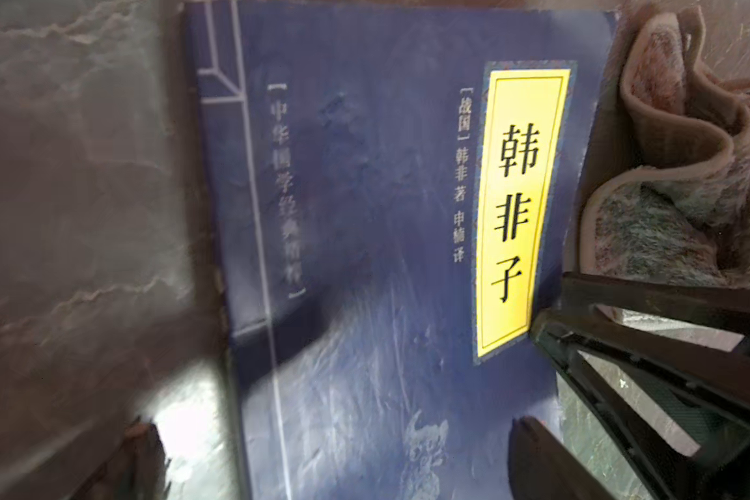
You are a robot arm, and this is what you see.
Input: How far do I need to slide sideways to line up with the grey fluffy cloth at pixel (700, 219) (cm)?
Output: 17.5 centimetres to the right
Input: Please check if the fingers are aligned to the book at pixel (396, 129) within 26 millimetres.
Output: no
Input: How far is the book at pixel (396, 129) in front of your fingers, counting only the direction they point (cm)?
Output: 5.2 centimetres
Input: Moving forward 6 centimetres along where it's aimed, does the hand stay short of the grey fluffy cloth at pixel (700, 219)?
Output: yes
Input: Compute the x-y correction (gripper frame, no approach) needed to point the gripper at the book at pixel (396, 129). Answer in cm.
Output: 1.6 centimetres to the right; 4.8 centimetres up
